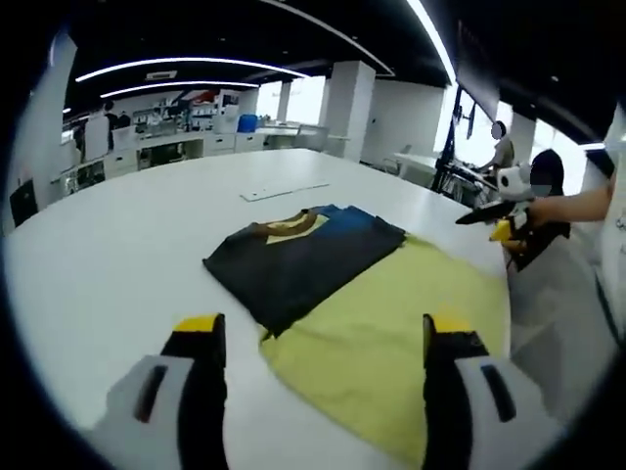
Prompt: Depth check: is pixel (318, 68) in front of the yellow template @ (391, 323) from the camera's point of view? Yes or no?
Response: no

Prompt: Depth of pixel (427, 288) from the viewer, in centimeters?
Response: approximately 27.4cm

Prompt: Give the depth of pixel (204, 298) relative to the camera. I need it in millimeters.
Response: approximately 206mm

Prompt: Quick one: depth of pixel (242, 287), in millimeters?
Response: approximately 228mm

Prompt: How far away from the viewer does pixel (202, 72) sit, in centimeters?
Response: approximately 391.6cm

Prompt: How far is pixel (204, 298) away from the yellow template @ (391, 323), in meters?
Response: approximately 0.219m

